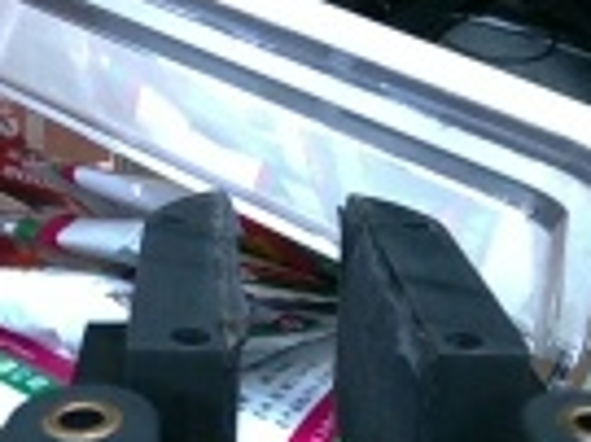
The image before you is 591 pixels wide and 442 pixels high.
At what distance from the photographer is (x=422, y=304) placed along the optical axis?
86 mm

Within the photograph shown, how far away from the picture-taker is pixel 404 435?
0.083 meters

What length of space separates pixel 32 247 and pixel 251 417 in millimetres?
69

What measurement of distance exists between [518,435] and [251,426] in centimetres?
9.9

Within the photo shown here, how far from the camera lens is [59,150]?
22.2 centimetres

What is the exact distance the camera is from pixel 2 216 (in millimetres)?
223

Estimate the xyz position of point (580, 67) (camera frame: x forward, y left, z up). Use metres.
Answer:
(1.918, -0.549, 0.297)

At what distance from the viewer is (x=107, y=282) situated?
0.608ft

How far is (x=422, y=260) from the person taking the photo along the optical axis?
0.311 ft

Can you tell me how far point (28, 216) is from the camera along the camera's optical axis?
0.221m

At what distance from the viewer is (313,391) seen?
179mm

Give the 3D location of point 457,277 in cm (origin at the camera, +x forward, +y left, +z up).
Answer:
(9.2, -1.5, -0.5)

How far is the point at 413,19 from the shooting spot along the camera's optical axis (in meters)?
1.837

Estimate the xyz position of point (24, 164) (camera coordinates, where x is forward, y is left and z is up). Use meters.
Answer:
(0.231, 0.067, 0.014)
